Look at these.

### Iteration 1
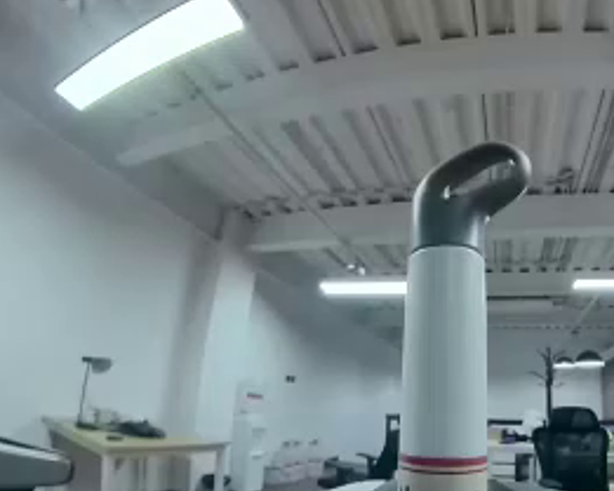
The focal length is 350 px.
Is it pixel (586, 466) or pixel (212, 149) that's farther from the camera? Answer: pixel (212, 149)
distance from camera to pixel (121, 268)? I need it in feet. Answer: 13.5 ft
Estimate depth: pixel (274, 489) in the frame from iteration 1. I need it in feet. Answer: 16.1 ft

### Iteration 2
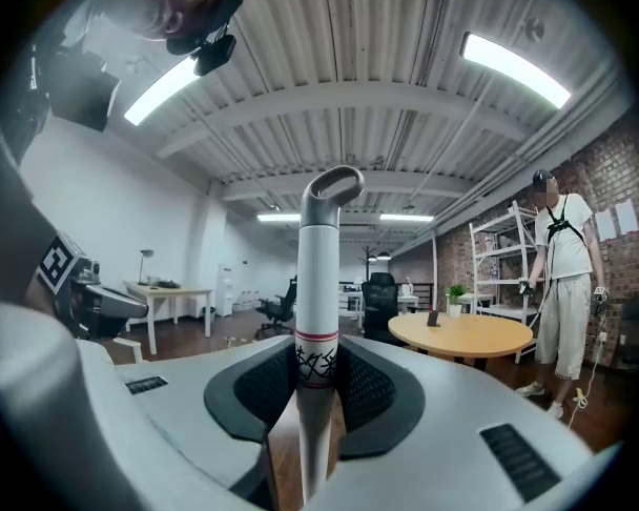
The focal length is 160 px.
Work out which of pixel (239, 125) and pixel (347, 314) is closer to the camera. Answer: pixel (239, 125)

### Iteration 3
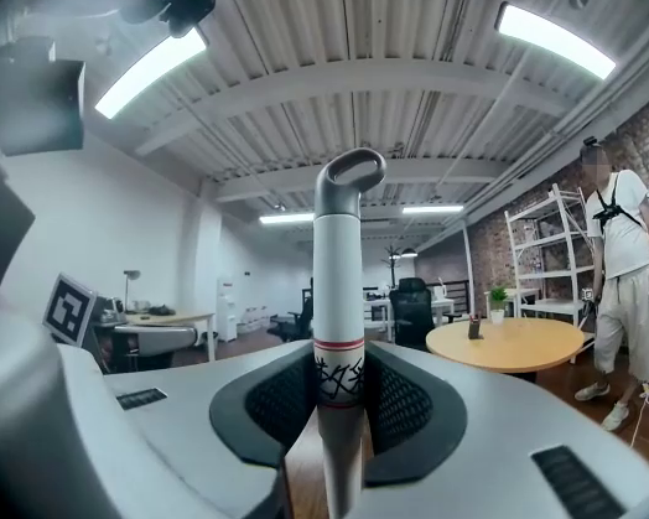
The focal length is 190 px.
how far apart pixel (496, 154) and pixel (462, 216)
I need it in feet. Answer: 9.5 ft
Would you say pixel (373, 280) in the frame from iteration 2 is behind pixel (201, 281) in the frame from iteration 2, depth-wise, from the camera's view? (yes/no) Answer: no
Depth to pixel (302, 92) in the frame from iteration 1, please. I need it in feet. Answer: 8.7 ft
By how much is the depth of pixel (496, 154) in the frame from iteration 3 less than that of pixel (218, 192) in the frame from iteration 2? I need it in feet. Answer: 4.2 ft
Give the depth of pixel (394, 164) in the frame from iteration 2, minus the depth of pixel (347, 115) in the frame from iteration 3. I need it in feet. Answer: 2.4 ft
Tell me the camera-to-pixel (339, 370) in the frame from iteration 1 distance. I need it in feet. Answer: 24.8 ft
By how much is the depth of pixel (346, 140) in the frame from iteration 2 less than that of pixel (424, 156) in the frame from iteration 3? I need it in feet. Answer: 1.9 ft
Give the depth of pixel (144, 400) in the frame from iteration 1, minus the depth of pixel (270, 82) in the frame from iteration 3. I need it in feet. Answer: 8.5 ft
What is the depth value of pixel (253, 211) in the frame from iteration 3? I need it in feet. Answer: 19.3 ft
